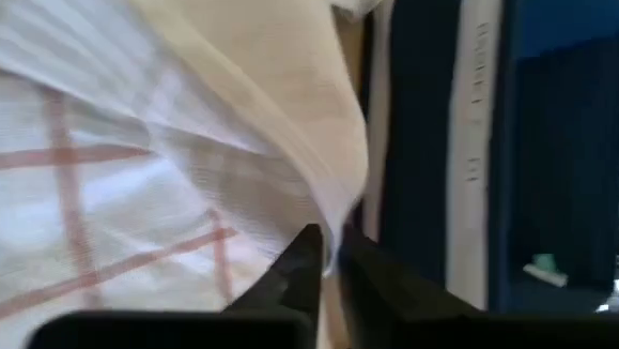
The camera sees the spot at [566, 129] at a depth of 40.3 centimeters.
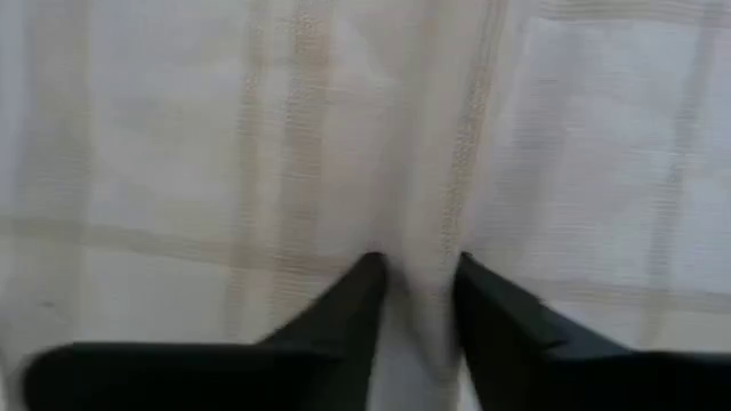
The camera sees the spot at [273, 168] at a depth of 10.4 centimeters.
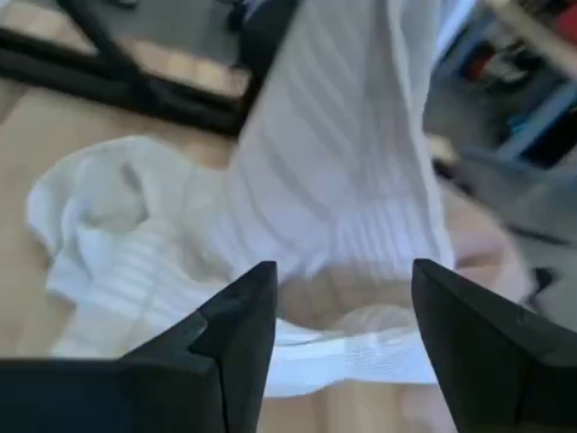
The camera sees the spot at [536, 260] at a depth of 205.6 centimeters.
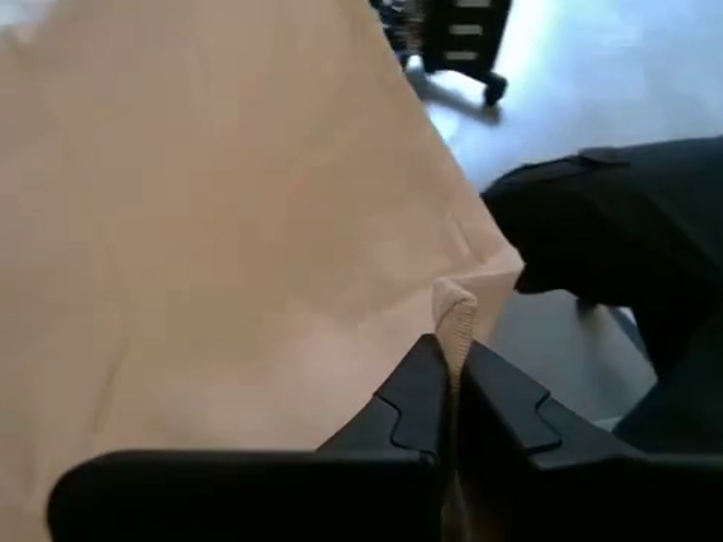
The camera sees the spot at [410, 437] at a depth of 6.1 centimeters.
